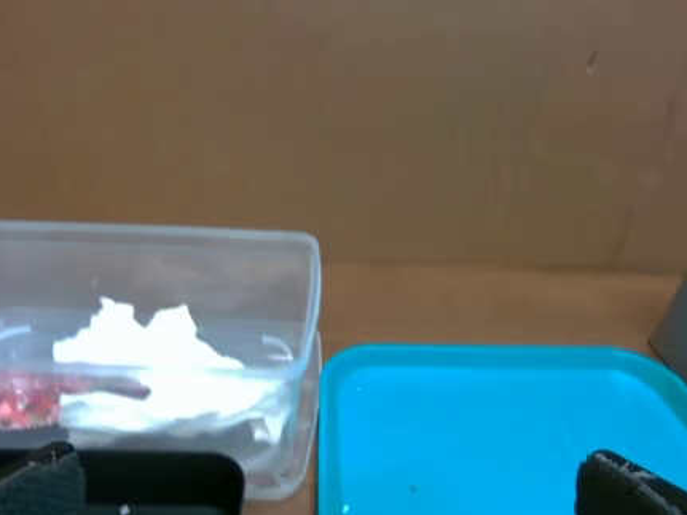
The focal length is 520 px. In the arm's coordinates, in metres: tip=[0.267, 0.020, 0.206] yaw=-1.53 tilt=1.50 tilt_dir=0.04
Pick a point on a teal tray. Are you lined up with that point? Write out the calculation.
Teal tray: at (461, 428)
Going straight down, the gripper lands: below the image
Gap right in the image ≈ 0.107 m
Gap up in the image ≈ 0.221 m
Image right, in the arm's axes = (cos(yaw), sin(yaw)) = (cos(-1.53), sin(-1.53)) = (0.041, -0.999)
Image up, in the arm's axes = (-sin(yaw), cos(yaw)) = (0.999, 0.041)
Move = gap right * image right + gap up * image up = 0.107 * (0.041, -0.999) + 0.221 * (0.999, 0.041) = (0.225, -0.098) m
Goal = tip + move = (0.267, 0.020) + (0.225, -0.098) = (0.492, -0.078) m
Length of the move = sqrt(0.225^2 + (-0.098)^2) = 0.245 m
Lined up (within 0.02 m)? 0.245 >= 0.02, so no
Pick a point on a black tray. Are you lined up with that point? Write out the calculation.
Black tray: at (163, 495)
Going straight down, the gripper lands: below the image
Gap right in the image ≈ -0.098 m
Gap up in the image ≈ 0.150 m
Image right, in the arm's axes = (cos(yaw), sin(yaw)) = (cos(-1.53), sin(-1.53)) = (0.041, -0.999)
Image up, in the arm's axes = (-sin(yaw), cos(yaw)) = (0.999, 0.041)
Move = gap right * image right + gap up * image up = -0.098 * (0.041, -0.999) + 0.150 * (0.999, 0.041) = (0.146, 0.104) m
Goal = tip + move = (0.267, 0.020) + (0.146, 0.104) = (0.413, 0.124) m
Length of the move = sqrt(0.146^2 + 0.104^2) = 0.179 m
Lined up (within 0.02 m)? 0.179 >= 0.02, so no
